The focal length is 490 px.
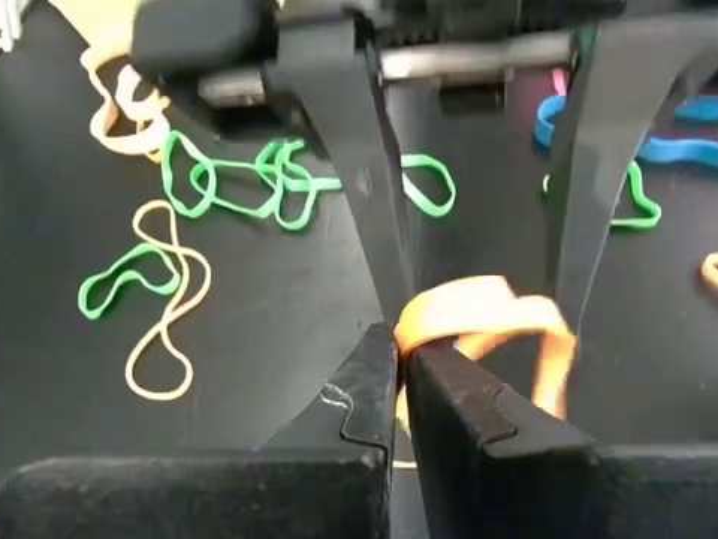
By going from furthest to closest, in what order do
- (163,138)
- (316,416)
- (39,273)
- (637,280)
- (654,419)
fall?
(163,138)
(39,273)
(637,280)
(654,419)
(316,416)

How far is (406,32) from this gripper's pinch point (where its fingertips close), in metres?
0.086

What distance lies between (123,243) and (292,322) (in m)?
0.130

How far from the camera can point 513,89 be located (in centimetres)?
34.7

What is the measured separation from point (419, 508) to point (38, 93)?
434 mm

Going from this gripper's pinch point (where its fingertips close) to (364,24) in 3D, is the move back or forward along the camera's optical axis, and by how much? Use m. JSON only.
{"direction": "forward", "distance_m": 0.018}

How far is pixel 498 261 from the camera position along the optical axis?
0.278 metres

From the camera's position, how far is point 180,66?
131 mm

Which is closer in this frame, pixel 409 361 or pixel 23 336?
pixel 409 361

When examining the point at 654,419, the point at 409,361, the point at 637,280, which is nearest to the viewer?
the point at 409,361

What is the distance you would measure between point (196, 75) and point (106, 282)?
20.0 cm

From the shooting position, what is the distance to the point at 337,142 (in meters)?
0.127

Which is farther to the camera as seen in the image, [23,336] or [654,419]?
[23,336]

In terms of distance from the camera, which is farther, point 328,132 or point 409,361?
point 328,132

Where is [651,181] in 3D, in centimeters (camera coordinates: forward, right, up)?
(29.5, 17.9, 5.4)

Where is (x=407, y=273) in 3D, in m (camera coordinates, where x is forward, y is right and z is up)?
(0.126, 0.013, -0.001)

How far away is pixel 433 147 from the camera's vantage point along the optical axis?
32.6 centimetres

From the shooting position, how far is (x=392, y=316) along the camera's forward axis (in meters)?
0.126

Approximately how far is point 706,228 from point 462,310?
0.247 meters

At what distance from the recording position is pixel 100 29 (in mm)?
401

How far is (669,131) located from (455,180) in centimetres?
14.5

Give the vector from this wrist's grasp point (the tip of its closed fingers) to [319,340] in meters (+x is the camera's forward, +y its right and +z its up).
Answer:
(0.155, -0.032, -0.020)

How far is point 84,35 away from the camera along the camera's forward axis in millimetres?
407

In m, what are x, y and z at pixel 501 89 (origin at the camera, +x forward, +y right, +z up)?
(0.152, 0.045, 0.057)

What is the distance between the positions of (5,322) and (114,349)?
0.078 metres

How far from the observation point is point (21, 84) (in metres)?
0.415

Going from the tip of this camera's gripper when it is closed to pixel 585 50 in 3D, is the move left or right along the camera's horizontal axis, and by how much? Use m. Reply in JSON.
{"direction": "right", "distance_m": 0.048}
